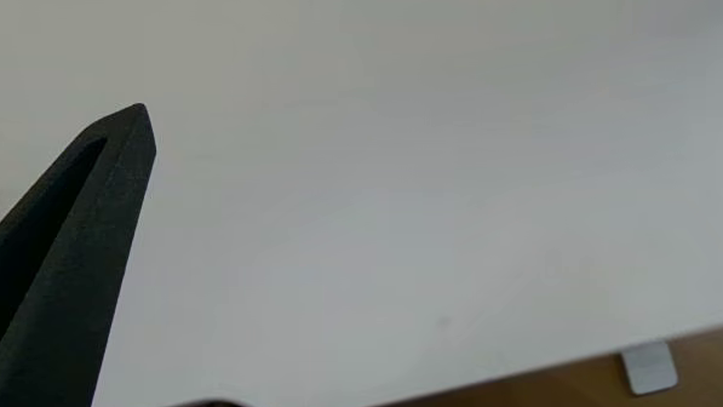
> Given 23 centimetres, is the surface at (89, 36) nearer the camera than that? True or false?
False
> Identify whichever of the surface at (113, 35) and the surface at (610, 270) lies farther from the camera.
The surface at (113, 35)
> For the log: distance between the surface at (402, 44) and the surface at (518, 181)? Roughly is fine. Spell it out.
Eleven centimetres
> Find the distance between the surface at (366, 10) and the camera. Roughly is fine. Spell it out.
Forty-nine centimetres
